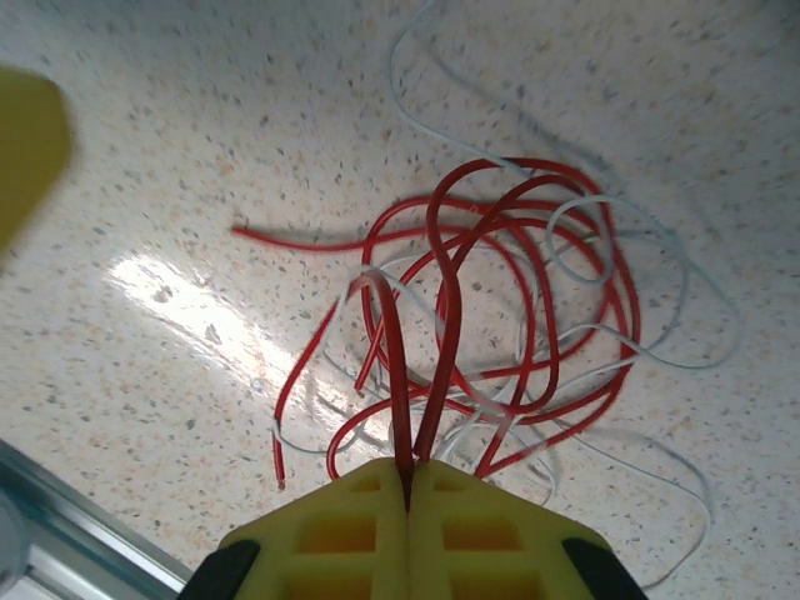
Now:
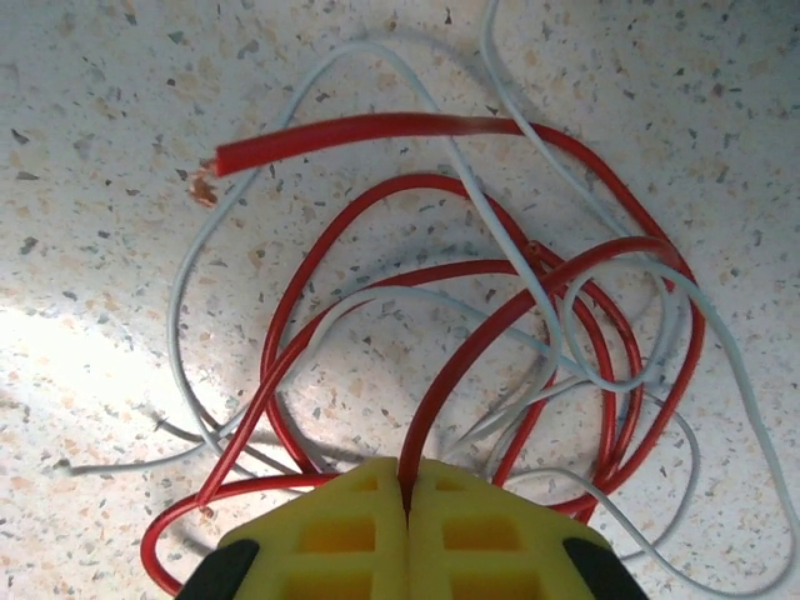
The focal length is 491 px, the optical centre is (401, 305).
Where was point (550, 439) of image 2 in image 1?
[573, 286]
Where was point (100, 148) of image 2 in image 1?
[309, 65]
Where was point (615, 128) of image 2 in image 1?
[625, 61]
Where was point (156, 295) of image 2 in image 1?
[326, 154]
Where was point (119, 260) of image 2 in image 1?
[309, 132]
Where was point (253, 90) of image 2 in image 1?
[394, 34]
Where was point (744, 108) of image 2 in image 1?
[726, 48]
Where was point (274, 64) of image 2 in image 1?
[408, 19]
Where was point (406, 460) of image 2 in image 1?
on the gripper
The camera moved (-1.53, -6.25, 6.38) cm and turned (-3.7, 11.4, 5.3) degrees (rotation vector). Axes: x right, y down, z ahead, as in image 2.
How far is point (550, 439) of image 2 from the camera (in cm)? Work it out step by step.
Match in image 1: (573, 286)
Lens distortion: small
With the camera's turn undone = (573, 286) rotated by (3.7, -11.4, -5.3) degrees = (466, 245)
Parallax in y = 245 - 439 = -194 px
Pixels from centre = 245 - 305 = -60 px
Depth = (focal length · move down - pixels from centre · move ahead) / parallax = (491 · (-6.25) - (-60) · 6.38) / (-194) = (-3068.75 - (-382.8)) / (-194) = -2685.95 / (-194) = 13.8 cm
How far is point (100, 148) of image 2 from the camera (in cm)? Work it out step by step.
Match in image 1: (309, 65)
Lens distortion: small
With the camera's turn undone = (309, 65) rotated by (3.7, -11.4, -5.3) degrees = (171, 22)
Parallax in y = 22 - 148 = -126 px
Pixels from centre = 22 - 305 = -283 px
Depth = (focal length · move down - pixels from centre · move ahead) / parallax = (491 · (-6.25) - (-283) · 6.38) / (-126) = (-3068.75 - (-1805.54)) / (-126) = -1263.21 / (-126) = 10.0 cm
